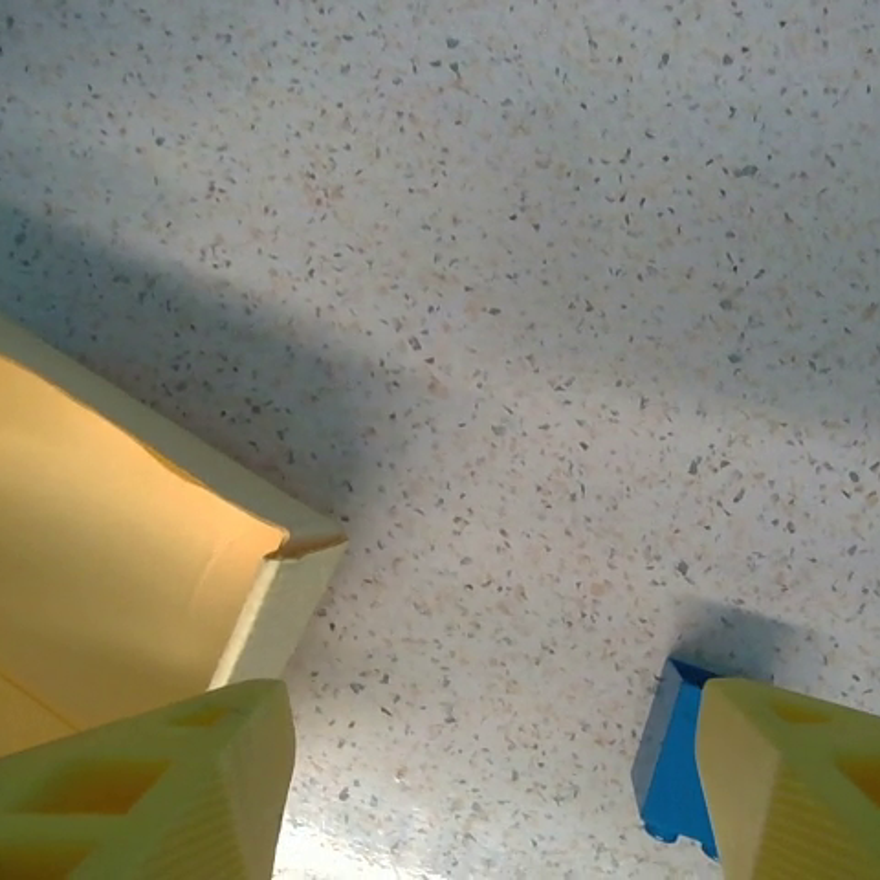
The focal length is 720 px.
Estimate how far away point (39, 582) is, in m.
0.242
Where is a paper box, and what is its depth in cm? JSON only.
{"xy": [96, 569], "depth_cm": 24.0}
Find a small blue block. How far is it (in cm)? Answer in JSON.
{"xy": [666, 774], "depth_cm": 18.8}
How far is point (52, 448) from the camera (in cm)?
24.3
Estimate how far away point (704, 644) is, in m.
0.220
